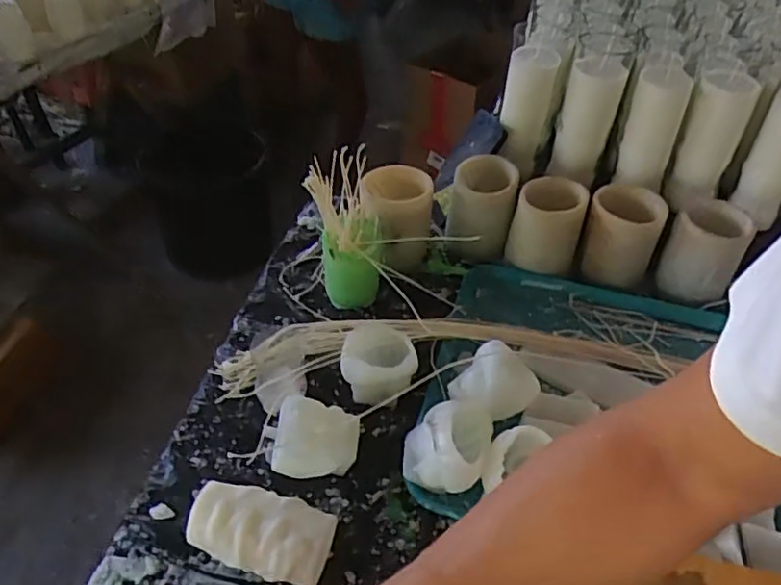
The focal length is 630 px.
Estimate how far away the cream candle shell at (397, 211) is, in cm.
80.5
